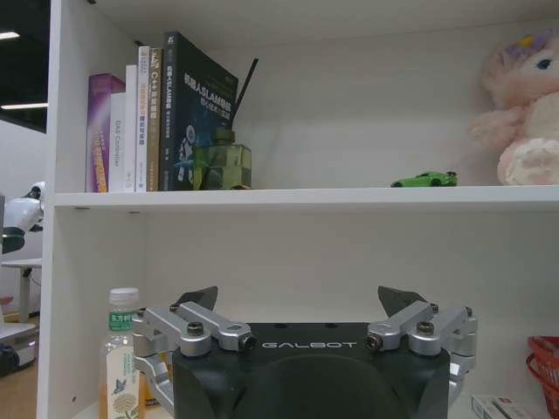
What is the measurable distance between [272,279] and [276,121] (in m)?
0.31

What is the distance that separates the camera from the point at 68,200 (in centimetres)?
49.5

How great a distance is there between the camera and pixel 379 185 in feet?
2.10

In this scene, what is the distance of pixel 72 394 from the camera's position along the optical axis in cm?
53.0

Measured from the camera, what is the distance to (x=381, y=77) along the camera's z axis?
0.65m

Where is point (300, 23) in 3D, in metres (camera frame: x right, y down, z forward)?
(0.037, -0.343, 0.614)

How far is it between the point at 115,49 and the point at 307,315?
24.17 inches

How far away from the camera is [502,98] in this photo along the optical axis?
1.795 ft

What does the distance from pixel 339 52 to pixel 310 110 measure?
0.12 meters

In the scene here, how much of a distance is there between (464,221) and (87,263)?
652 millimetres

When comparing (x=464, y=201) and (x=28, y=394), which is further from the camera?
(x=28, y=394)

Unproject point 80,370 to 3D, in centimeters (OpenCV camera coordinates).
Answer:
(-31.9, 25.2, 54.7)

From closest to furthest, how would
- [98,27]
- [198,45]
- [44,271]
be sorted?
1. [44,271]
2. [98,27]
3. [198,45]

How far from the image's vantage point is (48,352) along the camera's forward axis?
1.604 feet

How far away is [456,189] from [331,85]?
0.36 meters

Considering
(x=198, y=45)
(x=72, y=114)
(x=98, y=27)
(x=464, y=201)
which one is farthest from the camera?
(x=198, y=45)

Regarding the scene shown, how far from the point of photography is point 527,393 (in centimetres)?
57.8

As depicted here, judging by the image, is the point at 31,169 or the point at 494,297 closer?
the point at 494,297

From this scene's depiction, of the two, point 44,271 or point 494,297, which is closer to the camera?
point 44,271

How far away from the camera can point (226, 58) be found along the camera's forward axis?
27.89 inches

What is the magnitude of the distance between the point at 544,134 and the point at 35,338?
3.39 m

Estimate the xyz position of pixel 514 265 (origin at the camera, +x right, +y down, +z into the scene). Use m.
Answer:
(0.408, 0.091, 0.594)

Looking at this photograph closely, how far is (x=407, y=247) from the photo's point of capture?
0.63 metres
